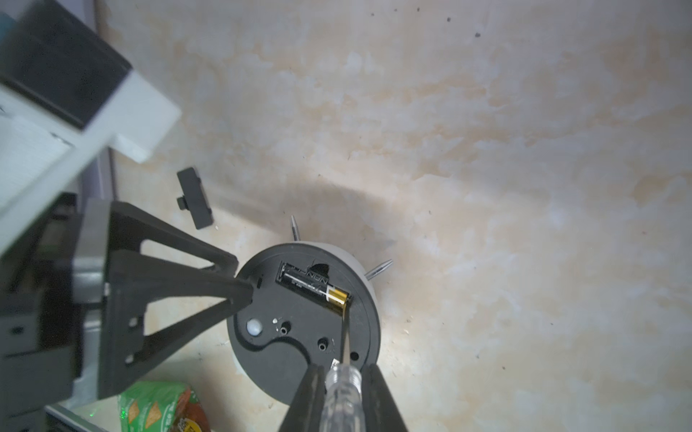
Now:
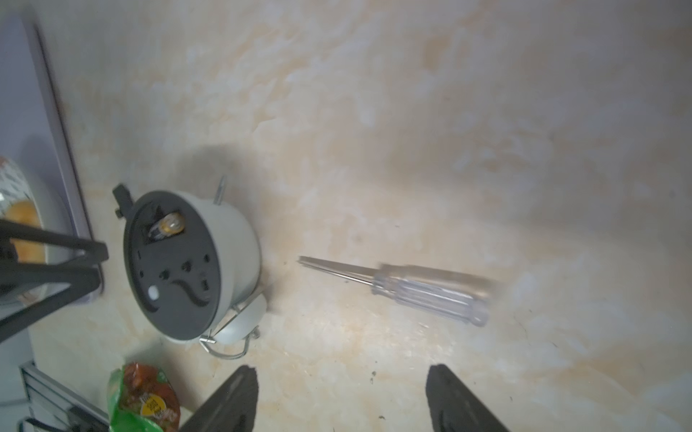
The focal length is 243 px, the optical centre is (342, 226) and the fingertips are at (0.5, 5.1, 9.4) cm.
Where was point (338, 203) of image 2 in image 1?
[495, 284]
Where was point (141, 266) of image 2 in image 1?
[254, 295]
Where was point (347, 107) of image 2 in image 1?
[539, 200]
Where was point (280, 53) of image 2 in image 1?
[477, 114]
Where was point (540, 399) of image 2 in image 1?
out of view
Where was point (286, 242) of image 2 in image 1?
[418, 302]
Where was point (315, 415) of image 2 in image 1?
out of view
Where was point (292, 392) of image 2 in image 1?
out of view
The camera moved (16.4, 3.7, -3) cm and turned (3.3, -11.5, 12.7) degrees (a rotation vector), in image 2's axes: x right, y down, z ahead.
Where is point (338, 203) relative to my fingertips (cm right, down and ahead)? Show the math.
Same point in image 1: (495, 284)
Lens distortion: small
Corrected for the turn = (495, 284) rotated by (-3.3, 11.5, -12.7) degrees = (590, 263)
Parallax in x = 590 - 338 = 252 px
Pixels from centre = 590 - 342 = 248 px
Depth = (focal length · move right - pixels from centre · move ahead) / parallax = (243 · 16.4 - 248 · (-3)) / 252 = (3985.2 - (-744)) / 252 = 4729.2 / 252 = 18.8 cm
Right of the camera ≈ -0.3 cm
Down from the camera ≈ -1.6 cm
Offset = (right, down, depth) - fingertips = (-0.3, -1.6, 18.8) - (0.5, 5.1, 9.4) = (-0.8, -6.7, 9.4) cm
Between the fingers? no
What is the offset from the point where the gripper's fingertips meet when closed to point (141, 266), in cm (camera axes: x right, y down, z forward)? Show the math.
Same point in image 1: (254, 295)
Lens distortion: small
Corrected for the turn = (254, 295) rotated by (-3.3, 11.5, -12.7) degrees = (323, 319)
Parallax in x = 323 - 141 = 182 px
Pixels from centre = 323 - 342 = -19 px
Depth = (focal length · move right - pixels from centre · move ahead) / parallax = (243 · 16.4 - (-19) · (-3)) / 182 = (3985.2 - 57) / 182 = 3928.2 / 182 = 21.6 cm
Right of the camera ≈ -18.0 cm
Down from the camera ≈ 3.3 cm
Offset = (right, down, depth) - fingertips = (-18.0, 3.3, 21.6) - (0.5, 5.1, 9.4) = (-18.5, -1.8, 12.2) cm
Between the fingers? no
